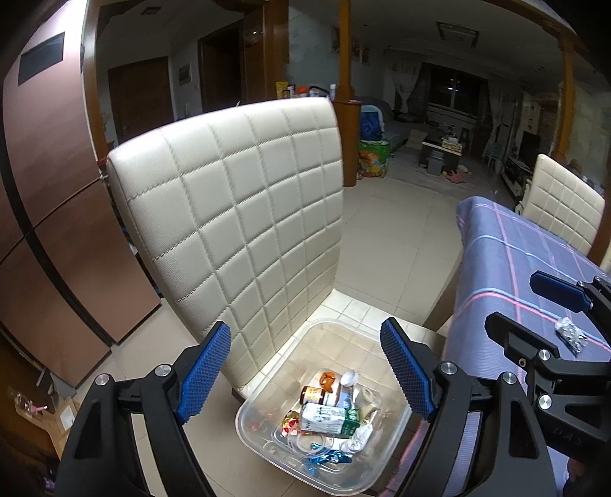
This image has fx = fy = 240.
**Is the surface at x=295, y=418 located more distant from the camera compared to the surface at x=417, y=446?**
yes

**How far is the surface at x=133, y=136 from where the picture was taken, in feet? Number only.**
7.8

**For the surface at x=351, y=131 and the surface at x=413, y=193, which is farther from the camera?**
surface at x=413, y=193

